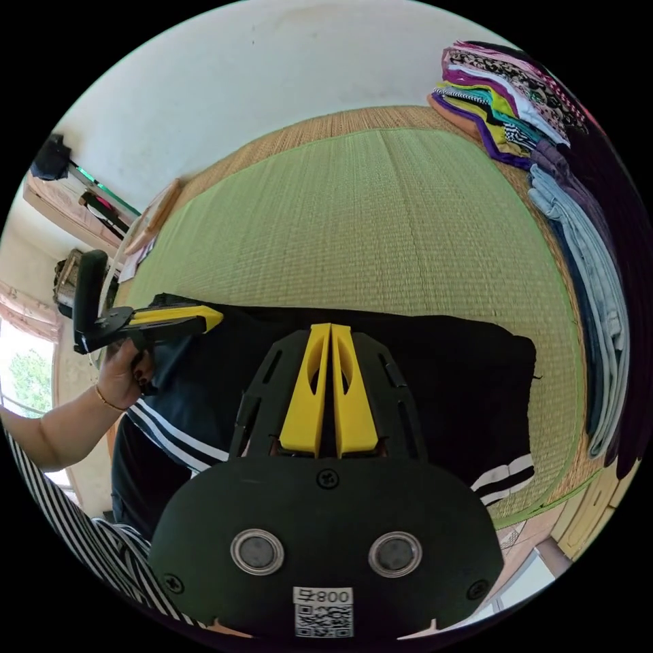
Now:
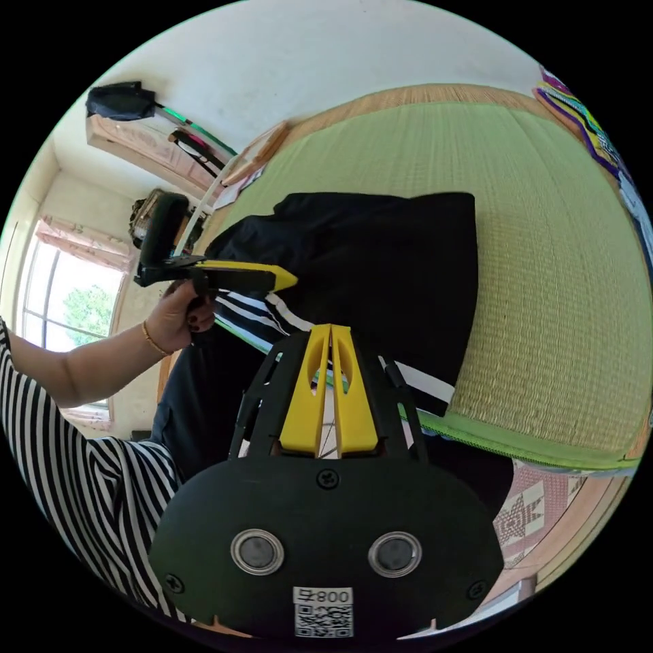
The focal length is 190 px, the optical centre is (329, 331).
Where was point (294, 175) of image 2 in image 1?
[173, 259]
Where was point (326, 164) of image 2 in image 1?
[194, 249]
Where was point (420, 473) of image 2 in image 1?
on the gripper
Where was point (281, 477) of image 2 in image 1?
on the gripper
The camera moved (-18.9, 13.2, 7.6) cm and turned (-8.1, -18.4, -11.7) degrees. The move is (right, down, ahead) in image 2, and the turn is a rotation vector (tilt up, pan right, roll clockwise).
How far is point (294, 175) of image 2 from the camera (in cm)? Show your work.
In image 1: (173, 259)
Lens distortion: too large to triangulate
Depth ≈ 56.1 cm
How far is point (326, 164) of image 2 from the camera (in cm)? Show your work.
In image 1: (194, 249)
Lens distortion: too large to triangulate
Depth ≈ 47.3 cm
